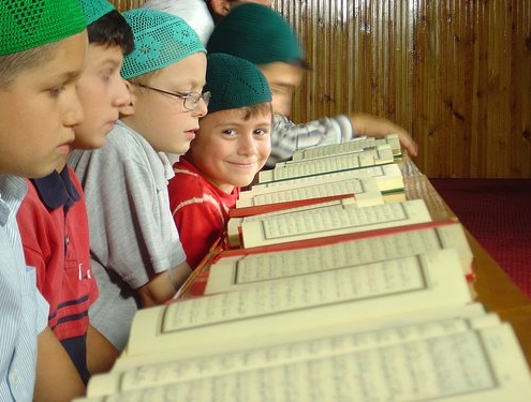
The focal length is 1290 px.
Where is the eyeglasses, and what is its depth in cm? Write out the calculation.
Pixel: (183, 97)
Edges: (135, 84), (207, 102)
Apparent size = sqrt((207 - 135)^2 + (102 - 84)^2) = 74 px
True size ≈ 13.2 cm
Depth = focal length * true size / apparent size = 1290 * 13.2 / 74 = 230.1 cm
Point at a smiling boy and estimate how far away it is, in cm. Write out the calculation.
Pixel: (222, 152)
Edges: (190, 266), (250, 62)
Apparent size = sqrt((250 - 190)^2 + (266 - 62)^2) = 213 px
True size ≈ 41.1 cm
Depth = focal length * true size / apparent size = 1290 * 41.1 / 213 = 248.9 cm
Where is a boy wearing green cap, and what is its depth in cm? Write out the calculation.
Pixel: (141, 173)
Edges: (112, 359), (170, 15)
Apparent size = sqrt((170 - 112)^2 + (359 - 15)^2) = 349 px
True size ≈ 56.6 cm
Depth = focal length * true size / apparent size = 1290 * 56.6 / 349 = 209.2 cm
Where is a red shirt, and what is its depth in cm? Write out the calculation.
Pixel: (60, 253)
Edges: (47, 176), (75, 362)
Apparent size = sqrt((75 - 47)^2 + (362 - 176)^2) = 188 px
True size ≈ 26.6 cm
Depth = focal length * true size / apparent size = 1290 * 26.6 / 188 = 182.5 cm
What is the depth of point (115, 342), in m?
2.062
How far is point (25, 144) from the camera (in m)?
1.580
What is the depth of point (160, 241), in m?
2.063
